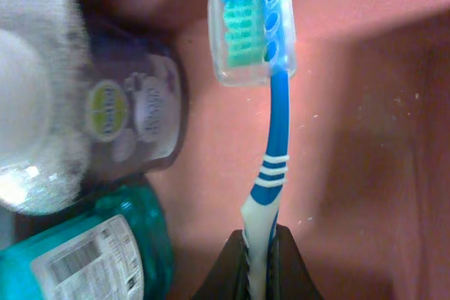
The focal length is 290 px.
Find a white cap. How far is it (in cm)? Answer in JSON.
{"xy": [10, 91], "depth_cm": 7.6}
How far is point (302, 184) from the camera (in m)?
0.182
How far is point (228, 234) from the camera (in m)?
0.194
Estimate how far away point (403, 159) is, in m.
0.170
